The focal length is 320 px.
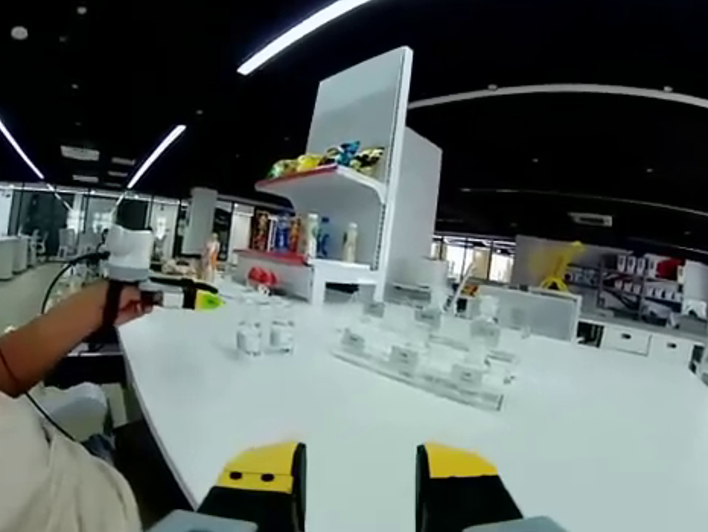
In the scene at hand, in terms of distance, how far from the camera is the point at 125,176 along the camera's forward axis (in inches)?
213.01

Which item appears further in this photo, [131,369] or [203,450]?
[131,369]

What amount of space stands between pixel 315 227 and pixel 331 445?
41.11 inches

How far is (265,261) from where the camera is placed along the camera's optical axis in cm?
135.2

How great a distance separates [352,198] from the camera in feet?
4.83

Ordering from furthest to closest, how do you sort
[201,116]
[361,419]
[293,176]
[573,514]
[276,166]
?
1. [201,116]
2. [276,166]
3. [293,176]
4. [361,419]
5. [573,514]

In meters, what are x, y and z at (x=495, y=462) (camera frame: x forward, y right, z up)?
(0.262, 0.146, -0.200)

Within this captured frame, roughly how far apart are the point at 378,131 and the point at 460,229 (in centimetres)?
480.9

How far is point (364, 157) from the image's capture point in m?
1.39

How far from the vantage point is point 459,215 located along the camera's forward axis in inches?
225.93

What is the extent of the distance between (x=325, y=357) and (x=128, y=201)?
22.993 ft

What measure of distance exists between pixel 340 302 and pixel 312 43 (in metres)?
2.56

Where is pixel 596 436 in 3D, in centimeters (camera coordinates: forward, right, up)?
(29.2, 32.3, -22.1)

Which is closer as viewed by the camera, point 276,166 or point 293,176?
point 293,176

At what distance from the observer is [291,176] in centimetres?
142.1

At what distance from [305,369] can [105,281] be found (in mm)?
342

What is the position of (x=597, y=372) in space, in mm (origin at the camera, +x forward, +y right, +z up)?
(585, 594, -248)

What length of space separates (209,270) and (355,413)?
1236 mm

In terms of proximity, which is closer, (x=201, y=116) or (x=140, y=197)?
(x=201, y=116)

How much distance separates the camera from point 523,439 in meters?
0.31

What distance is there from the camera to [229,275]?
159.9cm

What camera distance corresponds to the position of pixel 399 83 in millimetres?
1387

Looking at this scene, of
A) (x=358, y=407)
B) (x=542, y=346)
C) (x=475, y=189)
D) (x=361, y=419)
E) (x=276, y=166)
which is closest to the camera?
(x=361, y=419)
